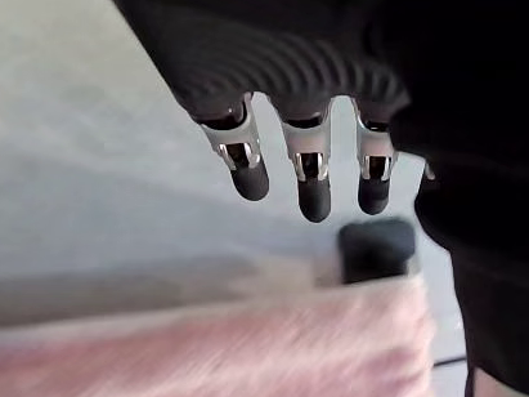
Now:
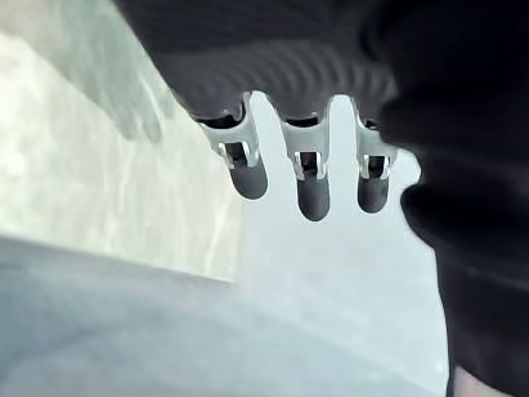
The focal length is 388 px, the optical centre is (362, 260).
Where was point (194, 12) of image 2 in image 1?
on the gripper
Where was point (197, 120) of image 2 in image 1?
on the gripper
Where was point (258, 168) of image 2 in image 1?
on the gripper
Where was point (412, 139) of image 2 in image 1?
on the gripper
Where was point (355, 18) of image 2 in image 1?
on the gripper
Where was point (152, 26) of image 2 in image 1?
on the gripper
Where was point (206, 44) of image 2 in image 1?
on the gripper
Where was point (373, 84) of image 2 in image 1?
on the gripper
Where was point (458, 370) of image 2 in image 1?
on the gripper
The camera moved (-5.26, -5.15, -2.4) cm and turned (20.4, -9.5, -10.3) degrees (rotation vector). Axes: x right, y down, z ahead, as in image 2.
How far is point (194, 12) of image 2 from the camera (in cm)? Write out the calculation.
Match in image 1: it moves with the camera, so can't triangulate
Depth ≈ 6.5 cm
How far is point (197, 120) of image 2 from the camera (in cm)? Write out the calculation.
Match in image 1: it moves with the camera, so can't triangulate
Depth ≈ 10.5 cm
